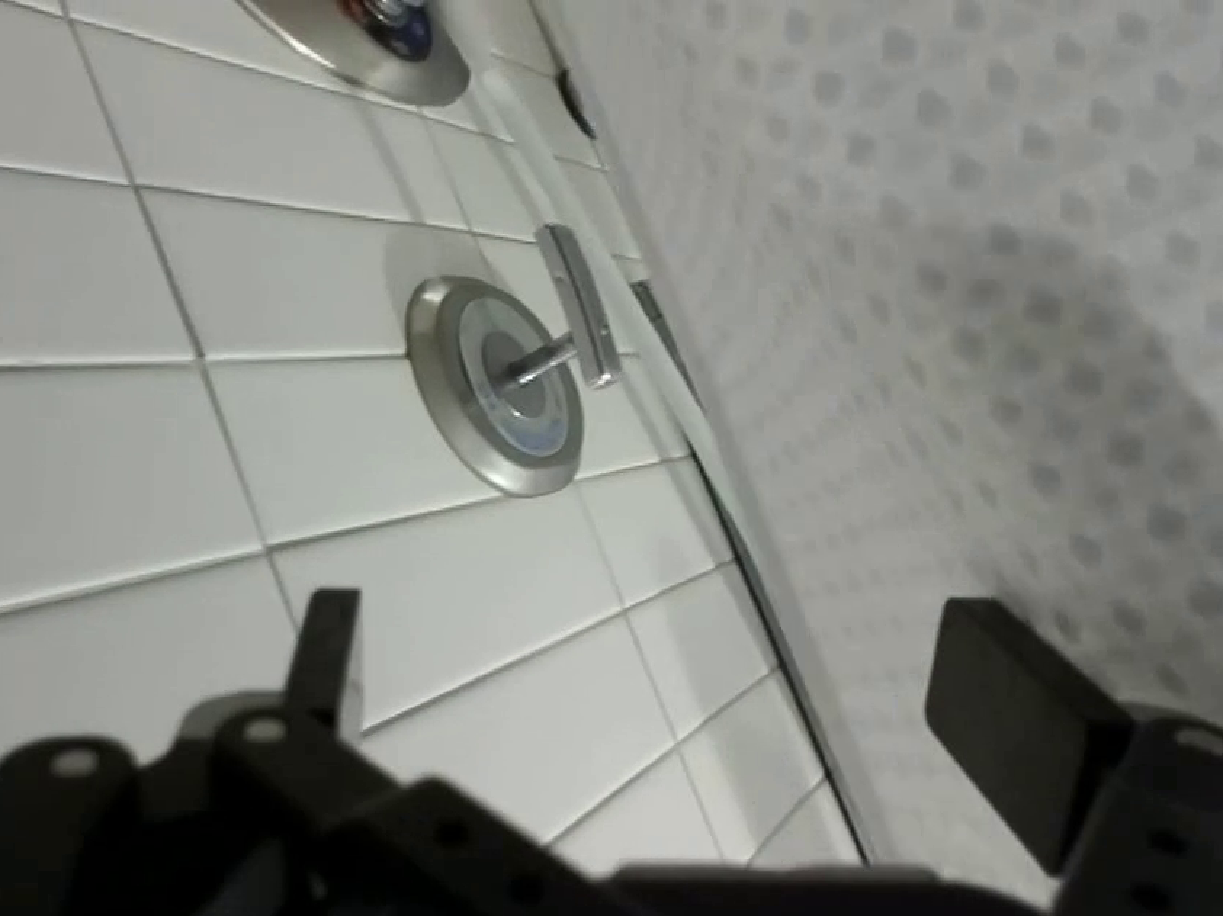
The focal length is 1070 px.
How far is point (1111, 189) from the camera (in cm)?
12.7
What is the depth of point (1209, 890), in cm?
8.6
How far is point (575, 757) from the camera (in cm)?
45.5
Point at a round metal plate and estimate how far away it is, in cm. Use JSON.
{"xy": [510, 430], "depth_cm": 49.8}
